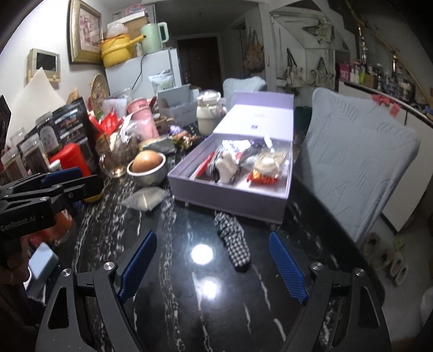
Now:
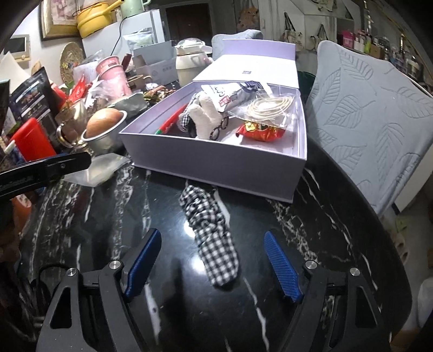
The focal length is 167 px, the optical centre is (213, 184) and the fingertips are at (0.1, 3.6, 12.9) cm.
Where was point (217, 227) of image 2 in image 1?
[238, 235]
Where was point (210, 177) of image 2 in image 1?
[230, 208]
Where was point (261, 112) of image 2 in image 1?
[263, 166]
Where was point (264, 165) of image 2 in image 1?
[263, 202]
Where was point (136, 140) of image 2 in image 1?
[180, 182]
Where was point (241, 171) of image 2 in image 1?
[250, 205]
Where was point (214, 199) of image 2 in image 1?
[235, 221]
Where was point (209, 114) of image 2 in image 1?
[229, 166]
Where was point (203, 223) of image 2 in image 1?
[230, 233]
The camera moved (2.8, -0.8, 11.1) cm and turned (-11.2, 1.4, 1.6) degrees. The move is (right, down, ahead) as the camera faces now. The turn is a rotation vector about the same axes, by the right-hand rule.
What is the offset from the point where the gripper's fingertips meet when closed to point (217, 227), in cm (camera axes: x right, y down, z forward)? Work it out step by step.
In image 1: (238, 235)
Lens distortion: too large to triangulate
Estimated depth ~ 12.9 cm
Right of the camera = (x - centre x) * depth / focal length = (217 - 213) * 12.9 / 167 = 0.3 cm
Down from the camera = (y - centre y) * depth / focal length = (227 - 184) * 12.9 / 167 = 3.3 cm
From the fingertips = (right, down, depth) - fingertips = (0.3, 3.3, 12.9) - (0.1, 3.6, 12.9) = (0.2, -0.3, 0.0) cm
Would the fingertips close on that exact spot? yes
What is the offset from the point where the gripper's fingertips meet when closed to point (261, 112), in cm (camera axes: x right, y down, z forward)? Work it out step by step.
In image 1: (263, 166)
Lens distortion: too large to triangulate
Estimated depth ~ 19.3 cm
Right of the camera ~ 6.2 cm
Down from the camera ~ -9.3 cm
From the fingertips = (right, down, depth) - fingertips = (6.2, -9.3, 19.3) - (0.1, 3.6, 12.9) = (6.1, -12.9, 6.4) cm
Would the fingertips close on that exact spot? no
